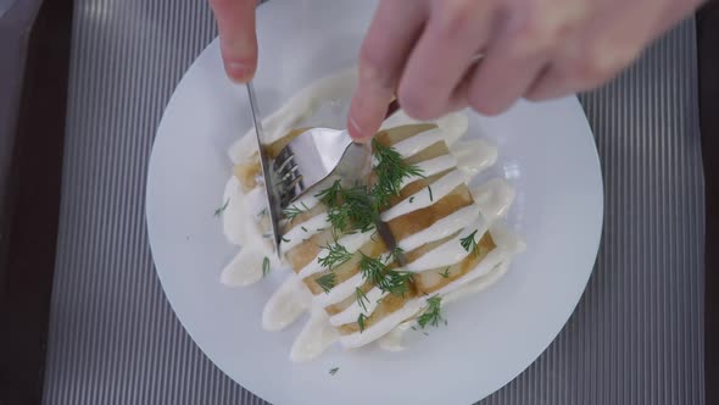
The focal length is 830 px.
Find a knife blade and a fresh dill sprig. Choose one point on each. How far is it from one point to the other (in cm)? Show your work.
Knife blade: pixel (266, 171), depth: about 45.1 cm
Fresh dill sprig: pixel (390, 173), depth: about 44.8 cm
Gap across the image: about 6.7 cm
Depth gap = 45.1 - 44.8 = 0.3 cm
Straight-line distance = sqrt(gap across the image^2 + depth gap^2) = sqrt(6.7^2 + 0.3^2) = 6.7 cm
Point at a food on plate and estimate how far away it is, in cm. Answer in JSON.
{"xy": [349, 234], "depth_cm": 45.4}
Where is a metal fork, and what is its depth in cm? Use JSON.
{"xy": [317, 160], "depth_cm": 44.5}
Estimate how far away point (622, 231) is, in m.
0.48
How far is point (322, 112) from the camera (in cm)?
47.5
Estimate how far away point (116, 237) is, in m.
0.49
